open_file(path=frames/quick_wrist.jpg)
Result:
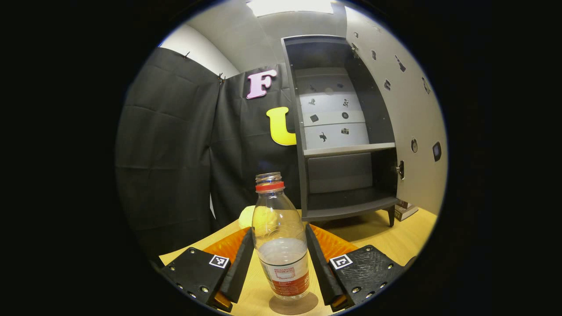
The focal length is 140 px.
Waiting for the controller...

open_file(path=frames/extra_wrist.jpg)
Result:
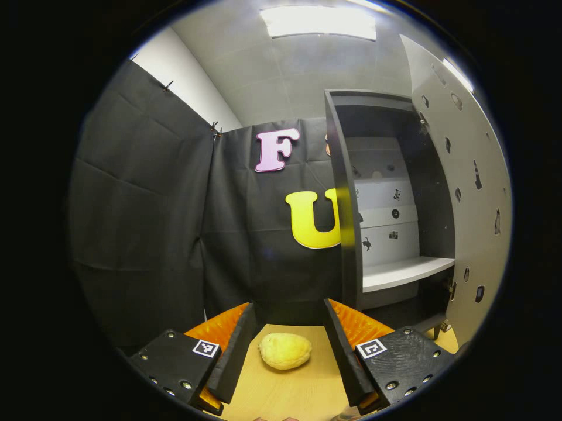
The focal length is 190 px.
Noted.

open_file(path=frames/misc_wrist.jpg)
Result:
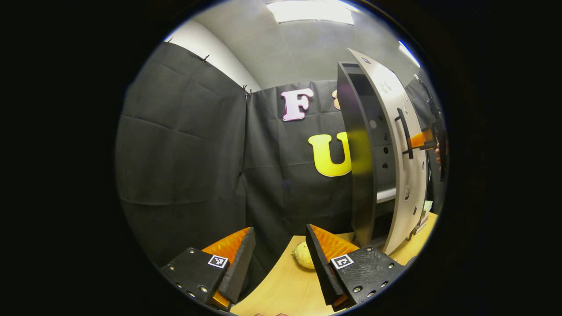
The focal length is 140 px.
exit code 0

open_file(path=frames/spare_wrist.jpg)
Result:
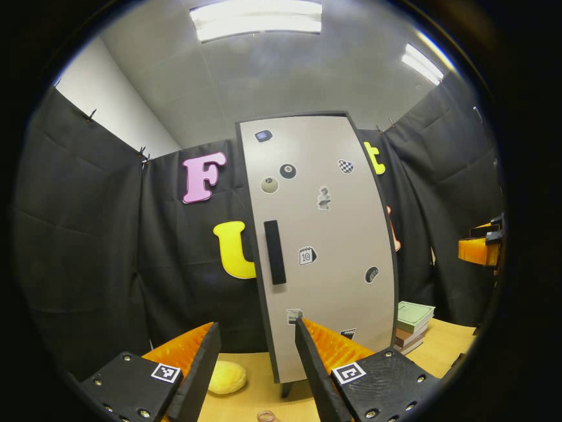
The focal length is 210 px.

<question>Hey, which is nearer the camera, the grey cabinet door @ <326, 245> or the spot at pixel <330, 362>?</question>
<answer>spot at pixel <330, 362></answer>
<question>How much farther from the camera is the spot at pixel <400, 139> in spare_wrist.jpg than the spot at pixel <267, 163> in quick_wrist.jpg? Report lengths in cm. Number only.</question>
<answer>50.3</answer>
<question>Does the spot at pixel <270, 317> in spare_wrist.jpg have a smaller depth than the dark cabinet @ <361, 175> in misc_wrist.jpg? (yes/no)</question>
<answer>yes</answer>
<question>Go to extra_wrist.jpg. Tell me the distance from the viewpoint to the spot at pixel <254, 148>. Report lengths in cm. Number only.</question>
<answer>119.9</answer>
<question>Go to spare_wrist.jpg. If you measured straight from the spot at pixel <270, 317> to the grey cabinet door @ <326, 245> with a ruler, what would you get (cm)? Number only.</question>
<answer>25.5</answer>
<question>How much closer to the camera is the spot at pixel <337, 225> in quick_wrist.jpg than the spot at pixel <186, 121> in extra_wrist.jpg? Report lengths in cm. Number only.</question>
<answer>59.4</answer>
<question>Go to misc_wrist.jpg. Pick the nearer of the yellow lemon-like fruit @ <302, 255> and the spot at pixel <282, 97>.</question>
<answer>yellow lemon-like fruit @ <302, 255></answer>
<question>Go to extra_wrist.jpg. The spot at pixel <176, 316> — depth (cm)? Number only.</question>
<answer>73.0</answer>
